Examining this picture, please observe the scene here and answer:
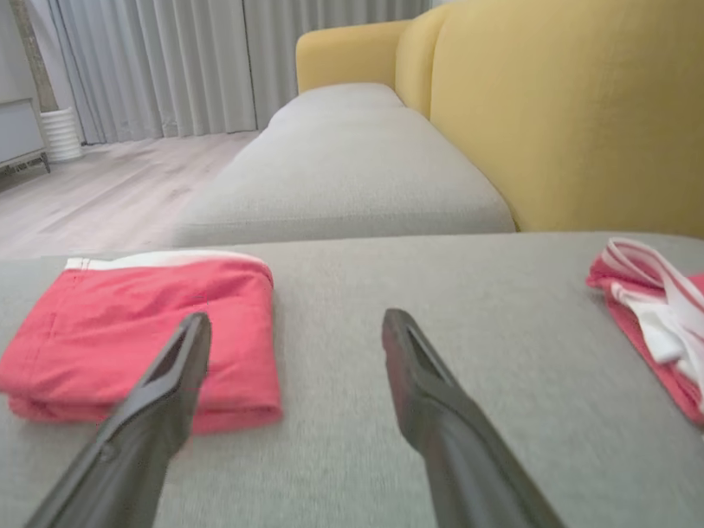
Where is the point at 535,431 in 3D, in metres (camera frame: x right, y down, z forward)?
(0.093, 0.086, 0.226)

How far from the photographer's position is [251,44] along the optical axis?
355.8cm

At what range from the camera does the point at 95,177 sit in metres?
2.540

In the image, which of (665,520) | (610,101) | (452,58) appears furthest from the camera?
(452,58)

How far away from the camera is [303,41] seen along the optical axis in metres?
2.815

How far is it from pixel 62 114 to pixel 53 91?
35.2cm

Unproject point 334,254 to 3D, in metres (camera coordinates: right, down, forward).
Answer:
(-0.018, -0.010, 0.426)

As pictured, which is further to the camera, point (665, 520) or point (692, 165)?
point (692, 165)

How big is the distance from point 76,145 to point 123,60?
0.916 metres

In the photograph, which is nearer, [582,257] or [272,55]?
[582,257]

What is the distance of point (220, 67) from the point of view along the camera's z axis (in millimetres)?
3610

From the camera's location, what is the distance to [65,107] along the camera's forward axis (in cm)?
333.6

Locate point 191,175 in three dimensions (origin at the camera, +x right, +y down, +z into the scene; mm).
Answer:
(-933, -521, 2418)

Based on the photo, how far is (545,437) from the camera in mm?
222

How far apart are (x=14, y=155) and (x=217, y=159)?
1303 mm

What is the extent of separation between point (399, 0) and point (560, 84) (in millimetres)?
3420

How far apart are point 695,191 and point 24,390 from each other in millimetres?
721

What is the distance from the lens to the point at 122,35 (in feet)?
11.255

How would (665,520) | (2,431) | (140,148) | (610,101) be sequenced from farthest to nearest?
(140,148), (610,101), (2,431), (665,520)

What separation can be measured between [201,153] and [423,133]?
7.625 feet

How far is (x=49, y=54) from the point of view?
10.564 ft

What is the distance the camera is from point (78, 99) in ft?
11.794

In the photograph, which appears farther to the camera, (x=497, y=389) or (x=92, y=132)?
(x=92, y=132)
